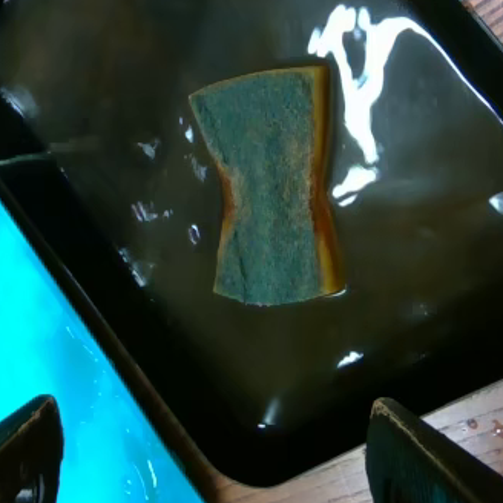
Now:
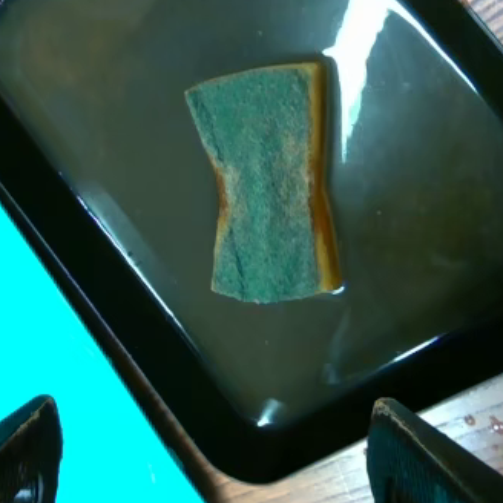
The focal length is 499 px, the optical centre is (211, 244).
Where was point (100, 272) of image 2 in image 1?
[103, 274]
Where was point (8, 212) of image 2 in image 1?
[11, 213]
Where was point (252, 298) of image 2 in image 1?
[254, 300]
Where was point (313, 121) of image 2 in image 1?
[317, 125]
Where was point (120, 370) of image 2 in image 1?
[122, 372]
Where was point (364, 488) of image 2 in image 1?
[365, 491]
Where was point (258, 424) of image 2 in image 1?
[260, 426]
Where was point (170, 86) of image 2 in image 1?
[174, 89]
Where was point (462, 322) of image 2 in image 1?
[465, 326]
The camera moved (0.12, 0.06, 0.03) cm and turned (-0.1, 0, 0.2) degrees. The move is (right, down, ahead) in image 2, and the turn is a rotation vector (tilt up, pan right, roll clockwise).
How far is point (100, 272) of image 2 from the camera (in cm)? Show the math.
In image 1: (103, 274)
Lens distortion: small
With the camera's turn undone = (103, 274) rotated by (0.1, 0, -0.2) degrees = (103, 274)
Disparity in x = 103 − 100 = 3 px, too small to triangulate
Depth ≈ 24.3 cm
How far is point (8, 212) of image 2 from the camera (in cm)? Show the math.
In image 1: (11, 213)
Lens distortion: small
With the camera's turn undone = (11, 213) rotated by (0.1, 0, -0.2) degrees = (11, 213)
Disparity in x = 11 − 8 = 3 px, too small to triangulate
Depth ≈ 27.6 cm
